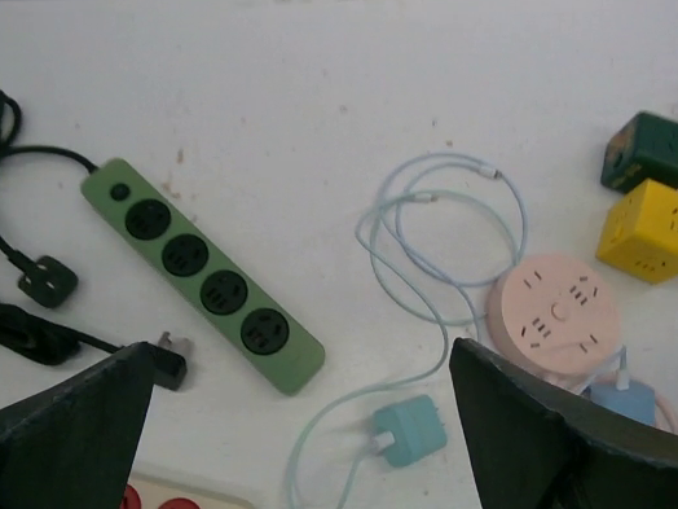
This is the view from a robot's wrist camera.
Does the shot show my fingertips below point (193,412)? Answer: no
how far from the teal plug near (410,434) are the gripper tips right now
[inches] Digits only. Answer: 9.3
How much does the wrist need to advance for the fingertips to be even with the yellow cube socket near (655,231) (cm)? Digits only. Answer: 20.6
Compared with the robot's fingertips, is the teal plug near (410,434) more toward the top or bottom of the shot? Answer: bottom
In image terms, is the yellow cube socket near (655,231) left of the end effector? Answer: no
